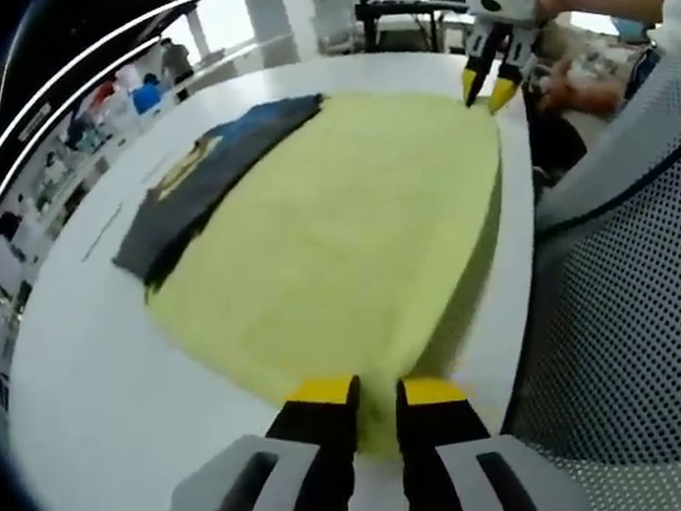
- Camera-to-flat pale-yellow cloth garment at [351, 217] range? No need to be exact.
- It's about 7 in away.
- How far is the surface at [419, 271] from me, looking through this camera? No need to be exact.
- Around 6 in.
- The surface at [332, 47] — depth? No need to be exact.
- Around 97 in.
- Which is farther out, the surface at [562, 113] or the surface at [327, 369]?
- It's the surface at [562, 113].
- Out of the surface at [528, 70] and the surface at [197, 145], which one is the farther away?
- Probably the surface at [197, 145].
